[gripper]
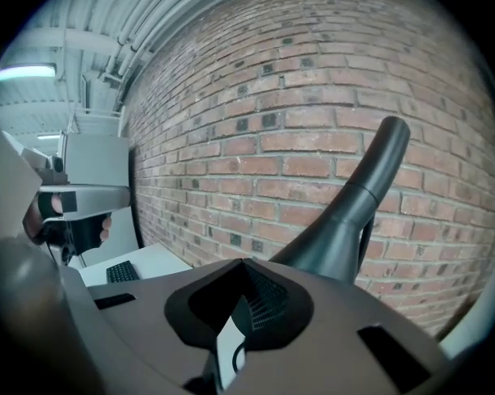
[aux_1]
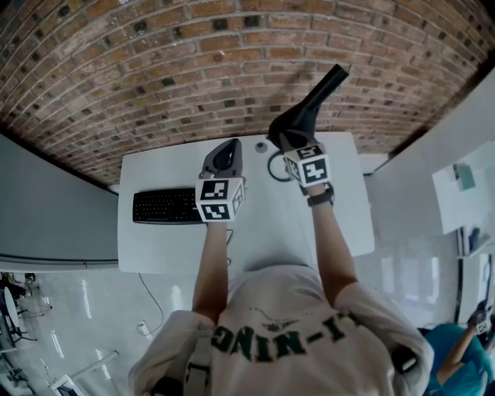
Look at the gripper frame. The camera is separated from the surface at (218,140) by 14.2 inches.
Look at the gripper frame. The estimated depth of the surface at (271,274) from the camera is 3.0 inches.
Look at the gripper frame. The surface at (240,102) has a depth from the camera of 12.1 inches.
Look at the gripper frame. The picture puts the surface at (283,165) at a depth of 11.2 inches.
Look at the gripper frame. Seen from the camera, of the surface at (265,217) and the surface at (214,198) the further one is the surface at (214,198).
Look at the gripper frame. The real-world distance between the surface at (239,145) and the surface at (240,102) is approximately 5.4 inches.
